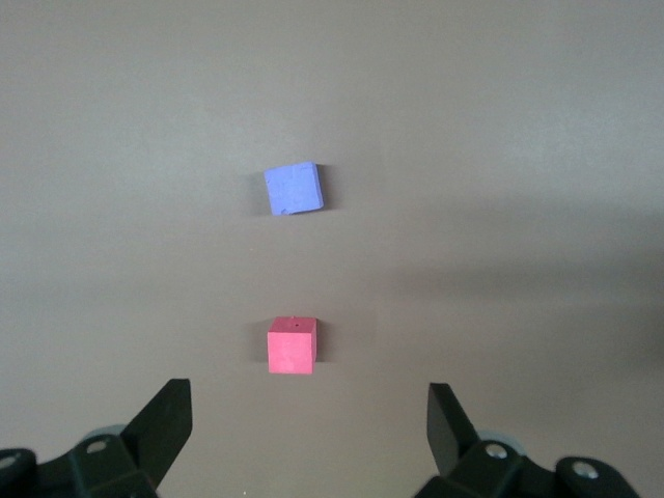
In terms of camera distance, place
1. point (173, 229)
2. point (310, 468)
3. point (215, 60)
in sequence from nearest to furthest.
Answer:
point (215, 60) < point (173, 229) < point (310, 468)

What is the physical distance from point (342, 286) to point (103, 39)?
46.9 cm

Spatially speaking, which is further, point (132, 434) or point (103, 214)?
point (103, 214)

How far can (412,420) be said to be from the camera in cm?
61.5

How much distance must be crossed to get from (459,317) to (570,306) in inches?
6.19

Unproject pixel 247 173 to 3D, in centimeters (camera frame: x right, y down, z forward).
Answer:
(-12.2, -11.1, 56.0)

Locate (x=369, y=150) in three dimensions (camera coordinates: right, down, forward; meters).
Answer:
(0.047, -0.139, 0.545)

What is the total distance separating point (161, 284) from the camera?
596 millimetres

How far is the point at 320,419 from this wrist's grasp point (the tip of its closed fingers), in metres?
0.50

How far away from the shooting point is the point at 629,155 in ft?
1.74

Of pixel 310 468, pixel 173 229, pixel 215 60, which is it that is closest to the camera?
pixel 215 60

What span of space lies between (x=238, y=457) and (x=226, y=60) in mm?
595

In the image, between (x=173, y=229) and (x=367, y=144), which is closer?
(x=367, y=144)

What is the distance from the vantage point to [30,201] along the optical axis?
0.58 m

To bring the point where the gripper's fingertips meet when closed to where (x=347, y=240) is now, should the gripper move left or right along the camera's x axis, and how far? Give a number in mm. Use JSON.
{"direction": "right", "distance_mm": 27}

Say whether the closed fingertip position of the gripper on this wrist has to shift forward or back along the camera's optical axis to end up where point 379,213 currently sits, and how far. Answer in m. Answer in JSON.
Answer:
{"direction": "forward", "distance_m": 0.396}

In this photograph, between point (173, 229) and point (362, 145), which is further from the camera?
point (173, 229)

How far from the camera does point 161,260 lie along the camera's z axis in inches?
23.20

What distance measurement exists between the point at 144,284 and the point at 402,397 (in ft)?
1.39

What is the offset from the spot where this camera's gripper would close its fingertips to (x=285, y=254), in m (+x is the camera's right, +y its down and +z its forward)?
(-0.061, -0.060, 0.414)

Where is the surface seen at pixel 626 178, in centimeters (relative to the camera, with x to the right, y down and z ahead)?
(39.0, -10.0, 53.4)

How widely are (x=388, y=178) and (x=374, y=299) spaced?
0.17 m

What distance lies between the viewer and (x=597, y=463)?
3.85 inches

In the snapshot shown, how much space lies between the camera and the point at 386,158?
0.55m

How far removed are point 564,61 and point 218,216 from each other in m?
0.51

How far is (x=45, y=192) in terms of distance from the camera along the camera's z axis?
0.58 meters

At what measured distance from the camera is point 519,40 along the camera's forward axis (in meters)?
0.51
